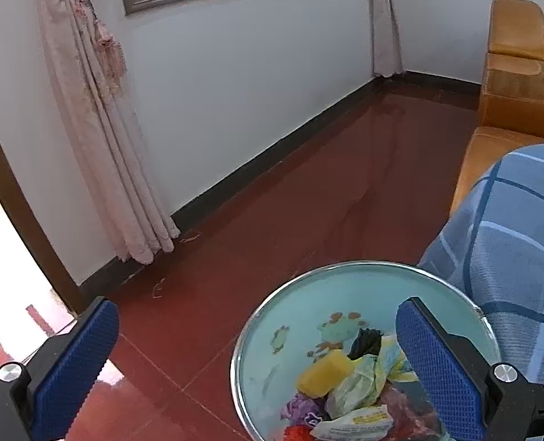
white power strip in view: false
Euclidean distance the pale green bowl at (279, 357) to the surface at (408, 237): 104.5cm
